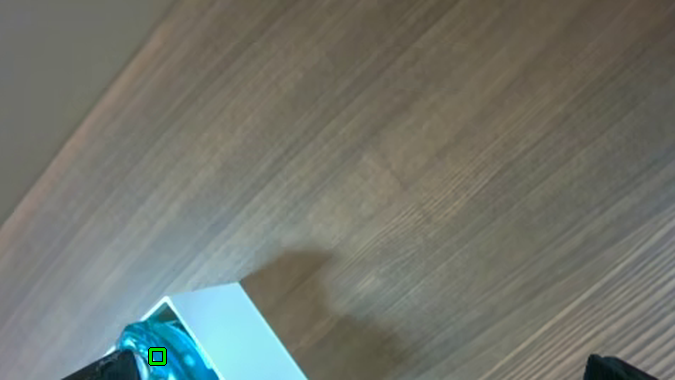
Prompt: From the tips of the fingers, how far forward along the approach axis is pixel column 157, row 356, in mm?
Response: 193 millimeters

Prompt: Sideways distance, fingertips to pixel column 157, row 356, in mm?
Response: left: 163 millimeters

